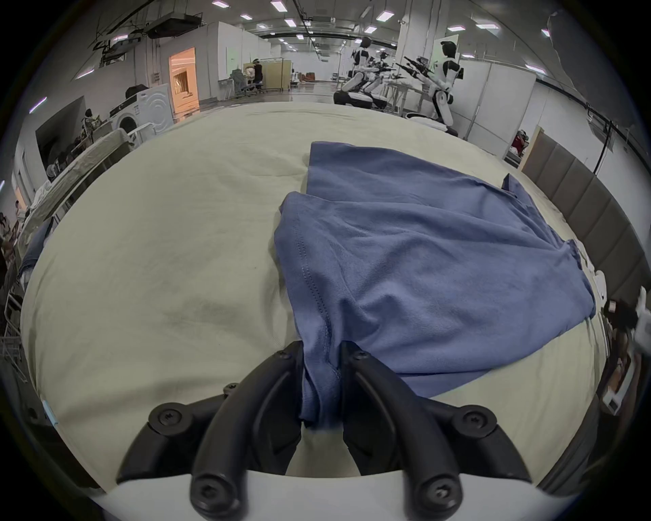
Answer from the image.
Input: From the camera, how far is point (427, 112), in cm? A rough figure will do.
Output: Roughly 309 centimeters from the viewpoint.
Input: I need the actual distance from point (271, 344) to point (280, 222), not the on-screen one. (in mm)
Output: Just about 109 millimeters.
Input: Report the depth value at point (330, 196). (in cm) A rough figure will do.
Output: It's 22 centimeters away.
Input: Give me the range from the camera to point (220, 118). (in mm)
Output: Maybe 467 millimeters.
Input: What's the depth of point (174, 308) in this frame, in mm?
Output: Roughly 105 millimeters.
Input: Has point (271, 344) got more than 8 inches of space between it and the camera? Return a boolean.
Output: false
